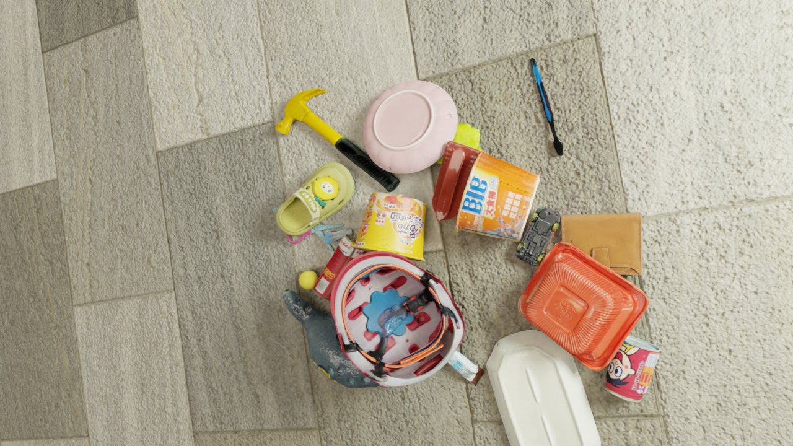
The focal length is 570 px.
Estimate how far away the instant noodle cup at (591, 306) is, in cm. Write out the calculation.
Edge pixels: (534, 272), (627, 337)
True size across the view ~ 18.9 cm
Size in pixels = sqrt((627 - 534)**2 + (337 - 272)**2) = 113 px
Depth = focal length * true size / size in pixels = 570 * 18.9 / 113 = 95.3 cm
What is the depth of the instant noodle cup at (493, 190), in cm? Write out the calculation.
Edge pixels: (508, 162), (486, 235)
True size across the view ~ 13.2 cm
Size in pixels = sqrt((508 - 486)**2 + (235 - 162)**2) = 76 px
Depth = focal length * true size / size in pixels = 570 * 13.2 / 76 = 99.0 cm
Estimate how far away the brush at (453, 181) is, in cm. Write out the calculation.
Edge pixels: (464, 145), (438, 220)
True size across the view ~ 14.5 cm
Size in pixels = sqrt((464 - 438)**2 + (220 - 145)**2) = 79 px
Depth = focal length * true size / size in pixels = 570 * 14.5 / 79 = 104.6 cm
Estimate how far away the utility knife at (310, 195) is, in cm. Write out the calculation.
Edge pixels: (279, 222), (340, 163)
True size across the view ~ 17.7 cm
Size in pixels = sqrt((340 - 279)**2 + (222 - 163)**2) = 85 px
Depth = focal length * true size / size in pixels = 570 * 17.7 / 85 = 118.7 cm
